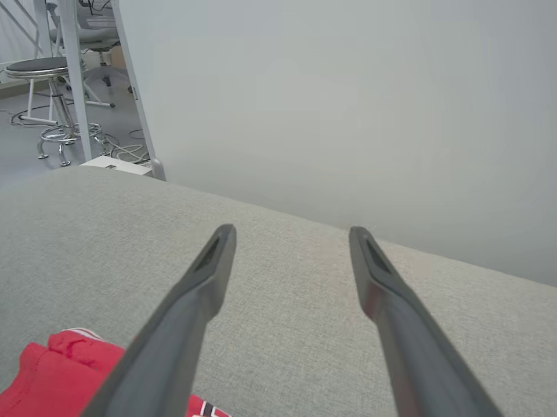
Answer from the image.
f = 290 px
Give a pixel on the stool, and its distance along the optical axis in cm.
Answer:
[53, 66], 124.3 centimeters
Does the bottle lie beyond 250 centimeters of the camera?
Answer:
Not in the image.
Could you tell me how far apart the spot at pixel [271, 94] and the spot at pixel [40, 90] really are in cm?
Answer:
258.9 centimeters.
